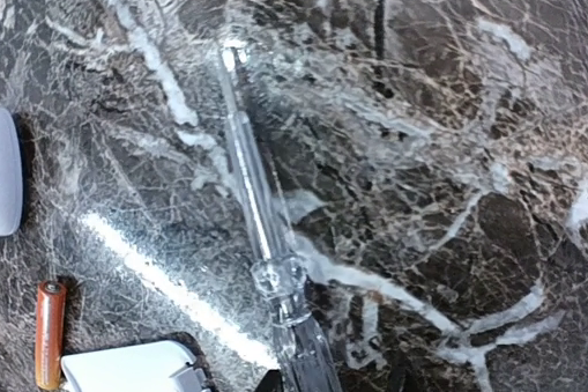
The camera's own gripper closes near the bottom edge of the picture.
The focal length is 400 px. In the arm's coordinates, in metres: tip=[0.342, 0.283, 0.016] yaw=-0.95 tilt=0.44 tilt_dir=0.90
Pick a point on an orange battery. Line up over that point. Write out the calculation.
Orange battery: pixel (51, 293)
Where the gripper would land: (335, 385)
Error right in the picture ~ -0.092 m
Error up in the picture ~ 0.017 m
Picture right, in the arm's axes = (cos(yaw), sin(yaw)) = (cos(-0.95), sin(-0.95)) = (0.582, -0.813)
Picture up, in the arm's axes = (-sin(yaw), cos(yaw)) = (0.813, 0.582)
Move = error right * picture right + error up * picture up = -0.092 * (0.582, -0.813) + 0.017 * (0.813, 0.582) = (-0.040, 0.085) m
New position = tip + move = (0.342, 0.283) + (-0.040, 0.085) = (0.302, 0.368) m
Distance to move = sqrt((-0.040)**2 + 0.085**2) = 0.094 m
Lined up before the move (within 0.02 m)? 0.094 >= 0.02, so no
